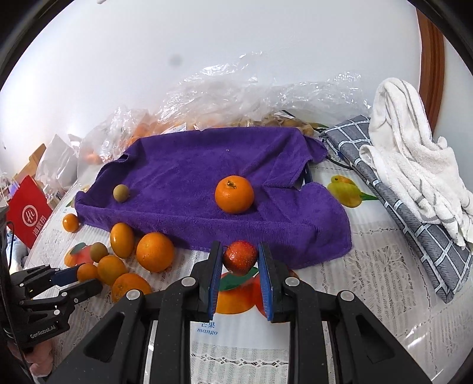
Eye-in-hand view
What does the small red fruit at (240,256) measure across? Approximately 1.9 cm
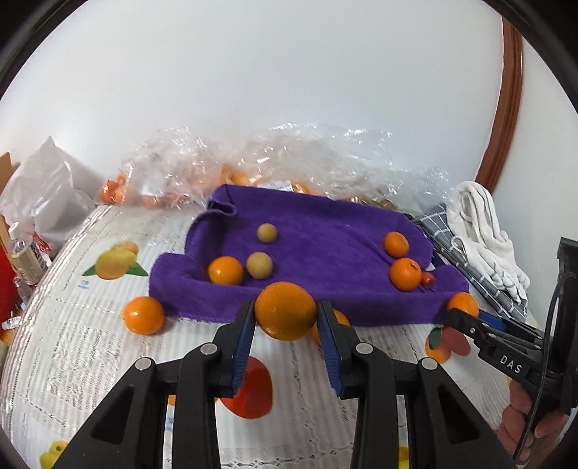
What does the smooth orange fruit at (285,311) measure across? Approximately 3.2 cm
